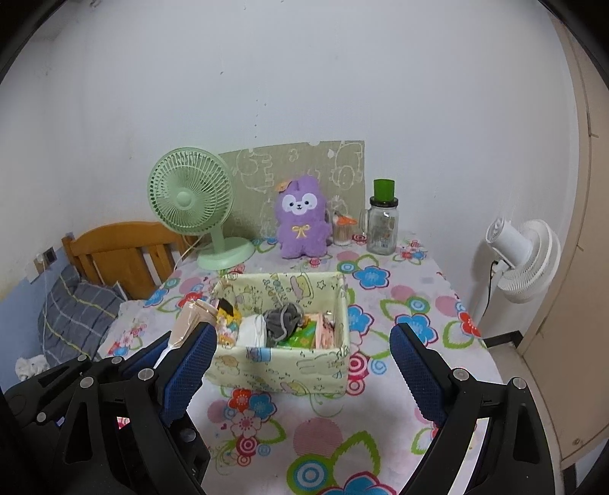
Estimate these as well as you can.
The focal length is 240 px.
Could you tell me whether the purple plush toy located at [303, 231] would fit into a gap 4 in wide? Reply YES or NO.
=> NO
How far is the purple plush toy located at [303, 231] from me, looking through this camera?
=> 57.6 cm
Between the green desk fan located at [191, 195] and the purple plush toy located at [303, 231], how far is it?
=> 28.0 cm
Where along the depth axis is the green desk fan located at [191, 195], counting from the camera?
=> 45.0 cm
